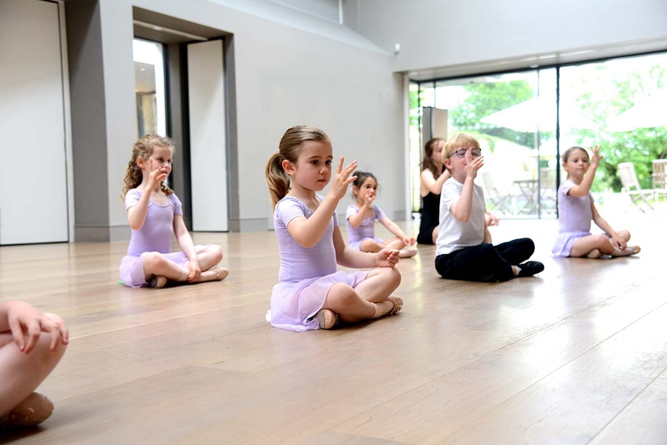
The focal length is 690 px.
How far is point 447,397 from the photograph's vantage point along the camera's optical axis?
1.39 metres

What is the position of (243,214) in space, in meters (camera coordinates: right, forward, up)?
(-1.20, 9.16, 0.11)

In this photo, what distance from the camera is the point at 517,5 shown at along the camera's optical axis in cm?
1059

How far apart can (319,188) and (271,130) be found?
24.3ft

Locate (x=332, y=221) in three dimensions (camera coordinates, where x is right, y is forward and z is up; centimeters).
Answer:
(0, 243, 0)

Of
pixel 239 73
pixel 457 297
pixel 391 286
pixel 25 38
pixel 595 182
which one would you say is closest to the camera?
pixel 391 286

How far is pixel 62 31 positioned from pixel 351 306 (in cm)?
647

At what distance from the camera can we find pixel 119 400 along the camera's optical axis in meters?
1.44

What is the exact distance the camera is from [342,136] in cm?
1084

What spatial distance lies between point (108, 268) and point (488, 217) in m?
2.63

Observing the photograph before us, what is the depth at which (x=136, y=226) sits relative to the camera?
350cm

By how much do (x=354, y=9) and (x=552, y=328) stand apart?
35.2ft

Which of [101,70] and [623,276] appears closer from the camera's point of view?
[623,276]

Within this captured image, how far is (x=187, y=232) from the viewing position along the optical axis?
369cm

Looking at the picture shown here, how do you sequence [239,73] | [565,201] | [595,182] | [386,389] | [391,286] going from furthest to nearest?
[595,182] > [239,73] > [565,201] > [391,286] > [386,389]

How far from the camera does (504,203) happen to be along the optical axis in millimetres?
12820

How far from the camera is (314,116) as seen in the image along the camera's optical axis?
33.8ft

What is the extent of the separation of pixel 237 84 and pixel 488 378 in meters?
7.93

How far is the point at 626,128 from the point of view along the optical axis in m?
12.8

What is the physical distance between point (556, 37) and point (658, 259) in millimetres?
6838

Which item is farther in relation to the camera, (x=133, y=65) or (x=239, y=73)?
(x=239, y=73)

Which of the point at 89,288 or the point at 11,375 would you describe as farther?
the point at 89,288

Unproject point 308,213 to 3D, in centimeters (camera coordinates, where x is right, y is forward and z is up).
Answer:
(-8, 234, 3)
